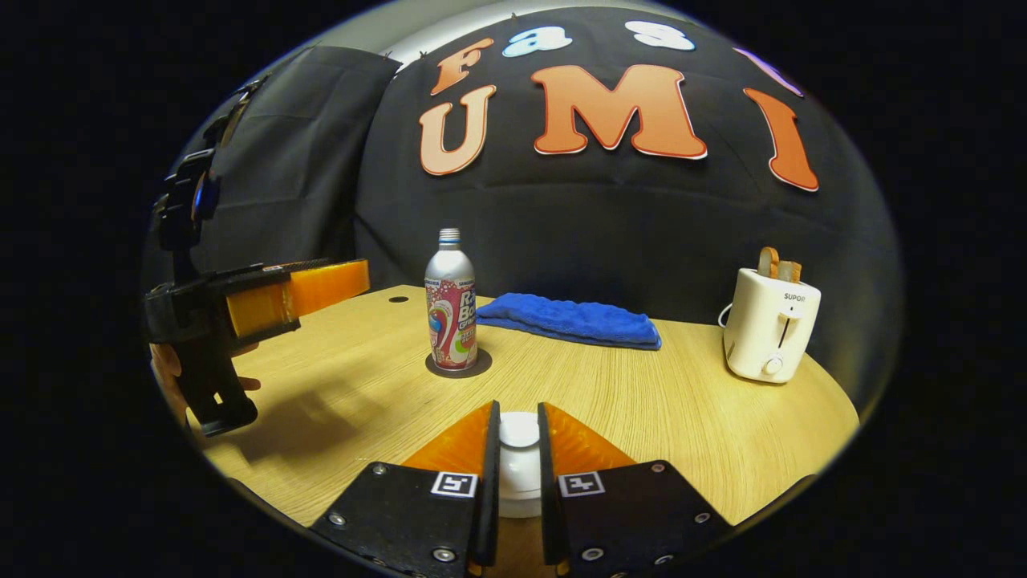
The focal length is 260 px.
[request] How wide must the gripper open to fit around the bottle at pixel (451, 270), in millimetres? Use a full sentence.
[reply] The estimated width of the bottle at pixel (451, 270) is 56 mm.
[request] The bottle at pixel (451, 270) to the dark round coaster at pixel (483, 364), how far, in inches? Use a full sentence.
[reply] From the bottle at pixel (451, 270) to the dark round coaster at pixel (483, 364) it is 6.2 in.
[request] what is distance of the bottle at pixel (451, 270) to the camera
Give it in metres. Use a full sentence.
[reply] From where the picture was taken, the bottle at pixel (451, 270) is about 0.270 m away.
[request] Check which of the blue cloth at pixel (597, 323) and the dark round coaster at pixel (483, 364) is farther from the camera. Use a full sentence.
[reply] Between the blue cloth at pixel (597, 323) and the dark round coaster at pixel (483, 364), the object deeper in the scene is the blue cloth.
